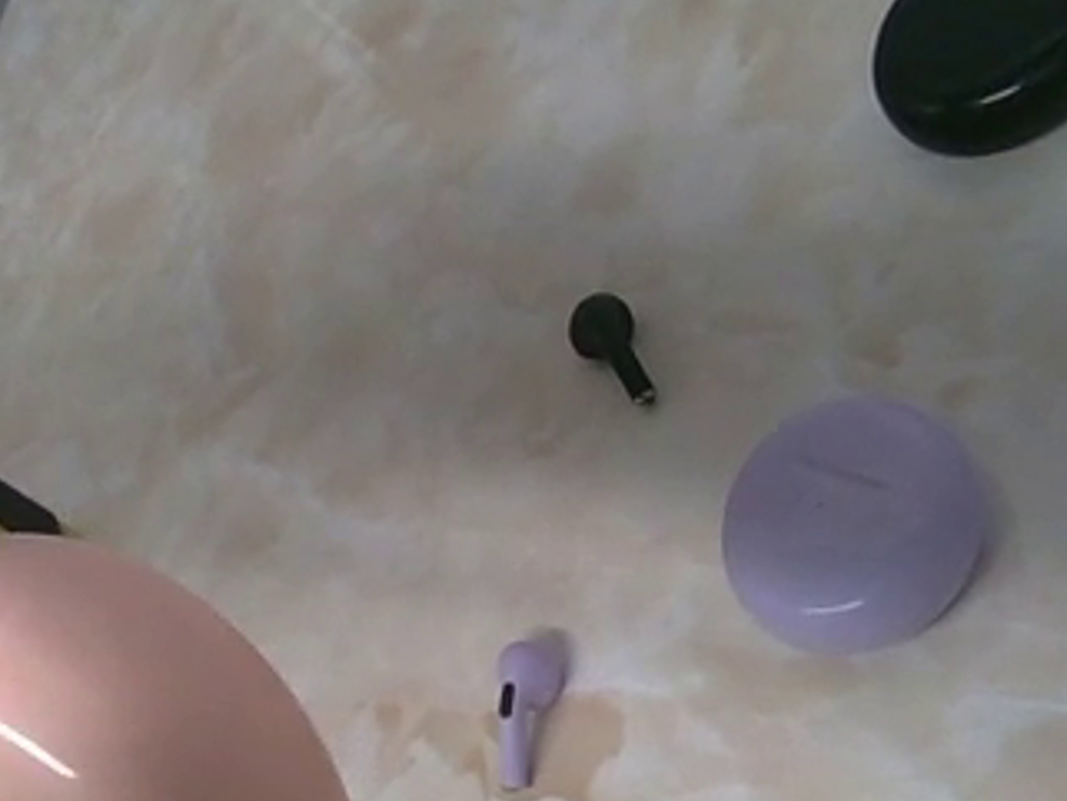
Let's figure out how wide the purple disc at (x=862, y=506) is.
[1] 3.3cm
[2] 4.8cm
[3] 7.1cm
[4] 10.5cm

[2]

